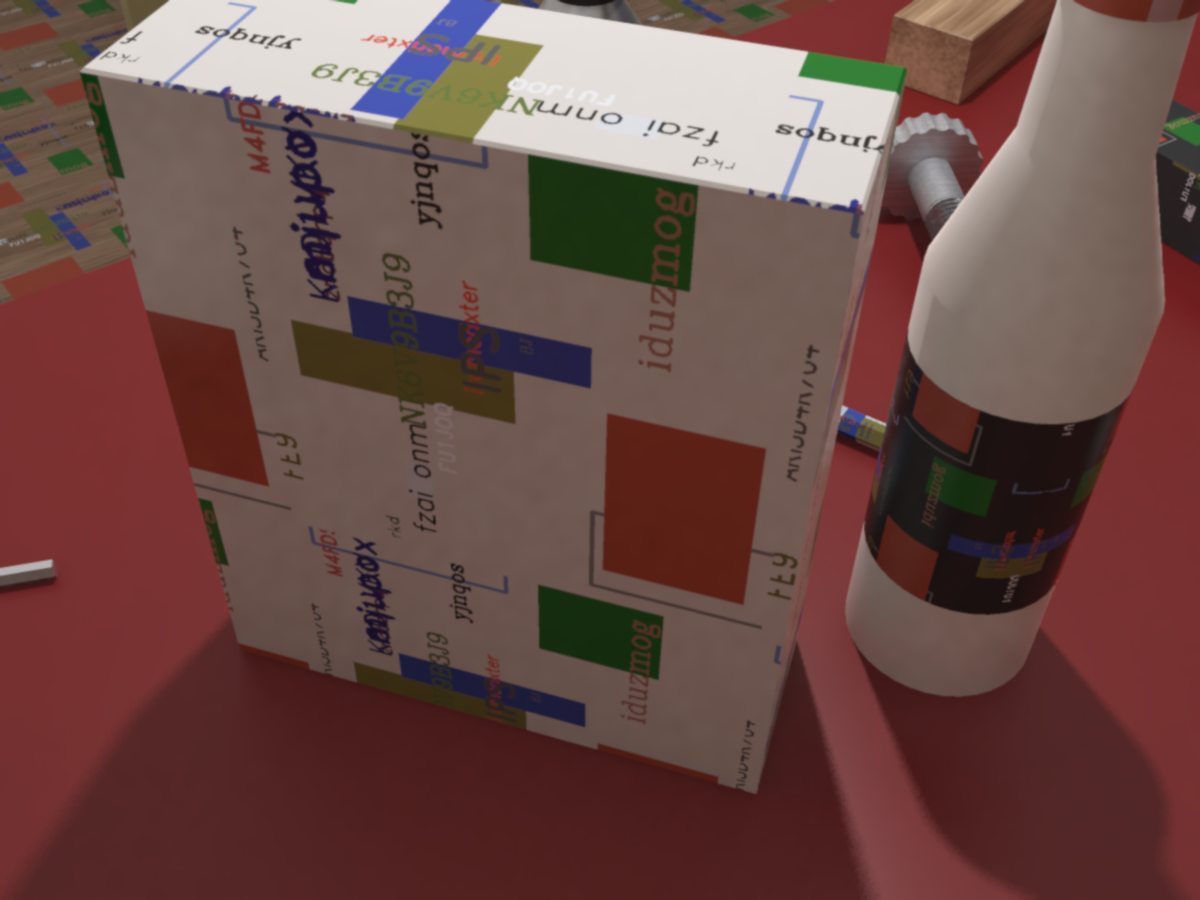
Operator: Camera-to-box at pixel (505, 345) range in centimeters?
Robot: 29.2 centimetres
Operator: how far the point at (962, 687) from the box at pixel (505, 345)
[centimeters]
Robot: 19.9 centimetres
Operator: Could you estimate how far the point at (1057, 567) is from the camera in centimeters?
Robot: 37.7 centimetres
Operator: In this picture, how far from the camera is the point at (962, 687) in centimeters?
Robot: 40.3 centimetres
